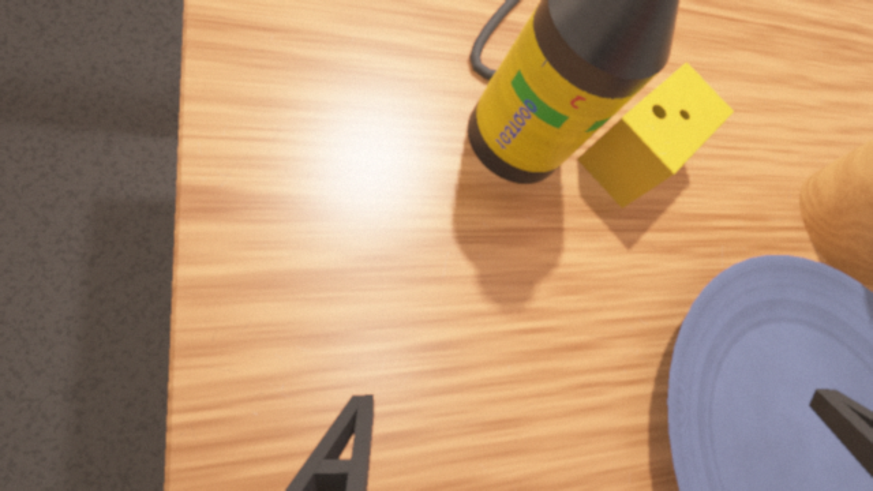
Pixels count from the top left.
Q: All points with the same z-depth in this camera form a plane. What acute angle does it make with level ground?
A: Around 27 degrees
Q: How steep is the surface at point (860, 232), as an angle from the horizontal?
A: Around 87 degrees
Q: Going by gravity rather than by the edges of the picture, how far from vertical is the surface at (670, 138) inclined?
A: Around 90 degrees
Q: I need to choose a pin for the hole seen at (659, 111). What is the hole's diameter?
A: Around 1.0 cm
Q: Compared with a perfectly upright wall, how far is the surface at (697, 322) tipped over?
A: Around 66 degrees
